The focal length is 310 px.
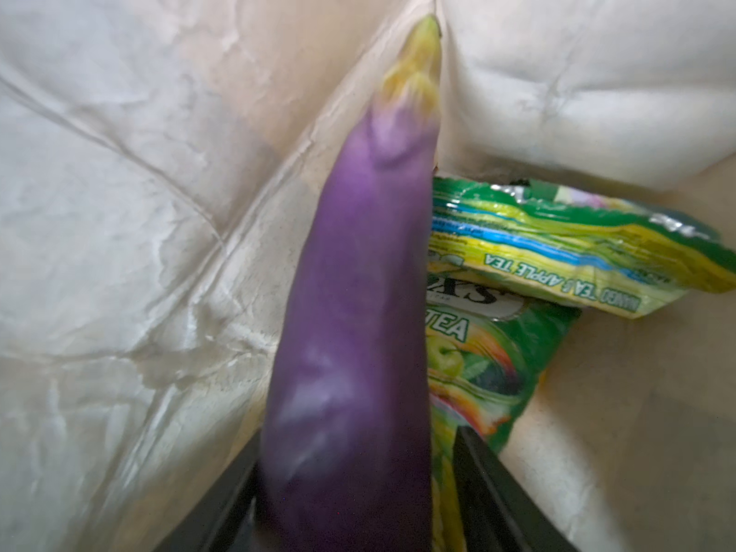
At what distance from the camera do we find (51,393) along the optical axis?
8.4cm

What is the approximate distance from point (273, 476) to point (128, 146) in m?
0.08

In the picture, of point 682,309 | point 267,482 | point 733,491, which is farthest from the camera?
point 682,309

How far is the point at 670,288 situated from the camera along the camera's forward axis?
11.2 cm

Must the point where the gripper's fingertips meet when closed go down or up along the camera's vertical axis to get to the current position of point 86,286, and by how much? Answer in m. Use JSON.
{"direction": "up", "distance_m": 0.046}

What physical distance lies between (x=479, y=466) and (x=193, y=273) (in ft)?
0.34

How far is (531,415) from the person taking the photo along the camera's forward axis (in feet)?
0.58

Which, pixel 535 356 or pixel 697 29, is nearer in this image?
pixel 697 29

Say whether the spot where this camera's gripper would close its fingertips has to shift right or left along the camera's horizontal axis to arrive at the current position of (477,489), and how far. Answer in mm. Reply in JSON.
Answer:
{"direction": "right", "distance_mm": 28}

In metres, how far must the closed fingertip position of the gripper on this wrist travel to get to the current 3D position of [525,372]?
0.07

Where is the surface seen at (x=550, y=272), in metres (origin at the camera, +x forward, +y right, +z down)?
(0.121, 0.071, -0.001)

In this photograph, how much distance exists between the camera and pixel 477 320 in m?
0.14

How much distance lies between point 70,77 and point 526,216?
126mm

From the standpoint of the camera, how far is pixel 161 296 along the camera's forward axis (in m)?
0.10

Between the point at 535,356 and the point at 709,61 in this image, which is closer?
the point at 709,61

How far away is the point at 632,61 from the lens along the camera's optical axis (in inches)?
3.32

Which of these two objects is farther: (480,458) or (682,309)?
(682,309)

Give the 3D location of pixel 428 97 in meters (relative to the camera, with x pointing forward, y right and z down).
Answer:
(0.087, 0.017, -0.048)

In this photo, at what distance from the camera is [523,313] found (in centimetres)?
13.8

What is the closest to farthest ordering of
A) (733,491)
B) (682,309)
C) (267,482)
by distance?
(267,482), (733,491), (682,309)

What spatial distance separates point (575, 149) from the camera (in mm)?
125

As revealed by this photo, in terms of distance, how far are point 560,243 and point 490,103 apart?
0.189 ft

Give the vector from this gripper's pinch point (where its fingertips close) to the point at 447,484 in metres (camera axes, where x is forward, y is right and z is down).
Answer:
(0.002, 0.027, 0.012)

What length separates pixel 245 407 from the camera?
6.36 inches

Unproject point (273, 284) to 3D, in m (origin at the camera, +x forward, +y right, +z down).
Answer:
(0.141, -0.043, 0.003)

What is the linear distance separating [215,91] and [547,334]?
146 millimetres
